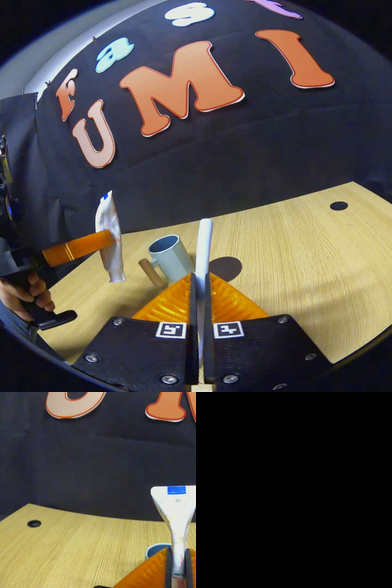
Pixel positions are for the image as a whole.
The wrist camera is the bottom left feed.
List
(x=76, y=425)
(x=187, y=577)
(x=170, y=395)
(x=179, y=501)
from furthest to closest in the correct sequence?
(x=76, y=425) > (x=170, y=395) > (x=179, y=501) > (x=187, y=577)

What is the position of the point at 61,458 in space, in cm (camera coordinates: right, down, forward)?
(-14.7, -12.6, 58.2)

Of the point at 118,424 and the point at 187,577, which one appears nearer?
the point at 187,577

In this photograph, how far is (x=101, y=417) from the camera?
0.48 m

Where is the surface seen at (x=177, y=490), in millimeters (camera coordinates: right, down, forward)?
(78, 1, 142)

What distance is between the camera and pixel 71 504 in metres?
0.65

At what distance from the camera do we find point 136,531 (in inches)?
20.59

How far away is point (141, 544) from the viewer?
44.8 cm

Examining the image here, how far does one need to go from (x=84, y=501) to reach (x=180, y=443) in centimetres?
42.4

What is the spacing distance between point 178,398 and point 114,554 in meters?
0.57

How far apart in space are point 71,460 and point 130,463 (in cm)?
22.1

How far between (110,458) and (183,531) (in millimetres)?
434

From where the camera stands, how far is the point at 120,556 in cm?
40.1

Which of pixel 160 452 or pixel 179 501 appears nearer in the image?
pixel 179 501

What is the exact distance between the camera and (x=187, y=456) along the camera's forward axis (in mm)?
435

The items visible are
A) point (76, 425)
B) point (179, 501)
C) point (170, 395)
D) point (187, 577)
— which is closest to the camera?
point (187, 577)

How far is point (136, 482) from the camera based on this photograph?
0.52 meters

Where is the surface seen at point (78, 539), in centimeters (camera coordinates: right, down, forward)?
(-7.7, 17.5, 49.0)

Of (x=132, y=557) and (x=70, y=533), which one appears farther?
(x=70, y=533)

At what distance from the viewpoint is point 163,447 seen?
0.45 metres

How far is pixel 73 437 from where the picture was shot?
53.6cm

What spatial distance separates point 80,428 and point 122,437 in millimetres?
155

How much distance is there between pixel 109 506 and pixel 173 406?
455mm
